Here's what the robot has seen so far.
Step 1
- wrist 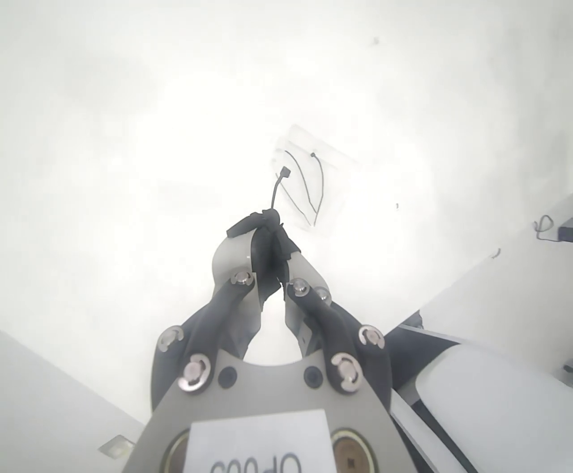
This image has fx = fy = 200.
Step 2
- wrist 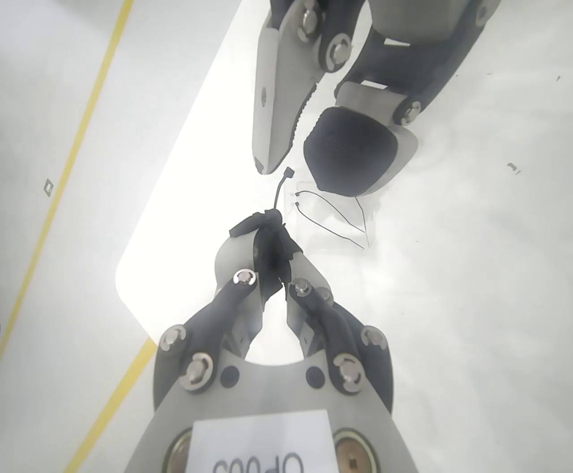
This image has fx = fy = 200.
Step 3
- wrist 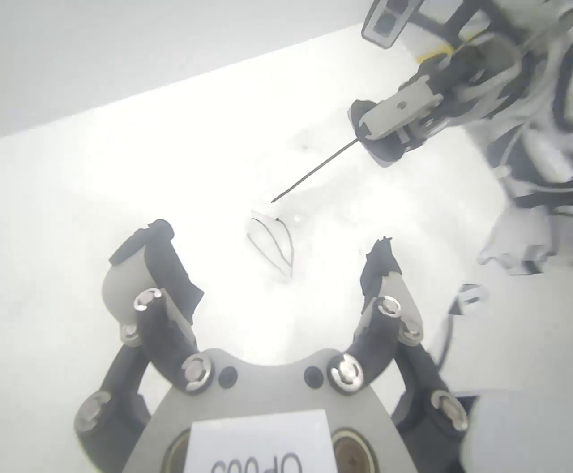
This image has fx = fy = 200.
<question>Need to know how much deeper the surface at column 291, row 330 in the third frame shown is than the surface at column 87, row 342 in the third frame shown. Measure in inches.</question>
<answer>2.9 inches</answer>
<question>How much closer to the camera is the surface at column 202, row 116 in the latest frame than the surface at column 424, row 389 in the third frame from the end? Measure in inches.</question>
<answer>1.8 inches</answer>
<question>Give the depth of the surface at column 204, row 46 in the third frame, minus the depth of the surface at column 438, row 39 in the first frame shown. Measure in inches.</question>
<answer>5.6 inches</answer>
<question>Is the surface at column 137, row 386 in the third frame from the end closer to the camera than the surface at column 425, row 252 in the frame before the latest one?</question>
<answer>no</answer>
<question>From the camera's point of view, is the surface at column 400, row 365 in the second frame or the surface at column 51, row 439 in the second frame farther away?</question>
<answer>the surface at column 51, row 439 in the second frame</answer>
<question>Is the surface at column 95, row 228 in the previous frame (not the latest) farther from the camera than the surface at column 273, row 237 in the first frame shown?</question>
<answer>yes</answer>
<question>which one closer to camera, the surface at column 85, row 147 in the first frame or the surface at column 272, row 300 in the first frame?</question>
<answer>the surface at column 85, row 147 in the first frame</answer>
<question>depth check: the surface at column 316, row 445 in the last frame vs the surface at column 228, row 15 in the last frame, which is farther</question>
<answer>the surface at column 228, row 15 in the last frame</answer>
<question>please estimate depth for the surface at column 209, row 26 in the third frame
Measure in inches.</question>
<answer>16.6 inches</answer>
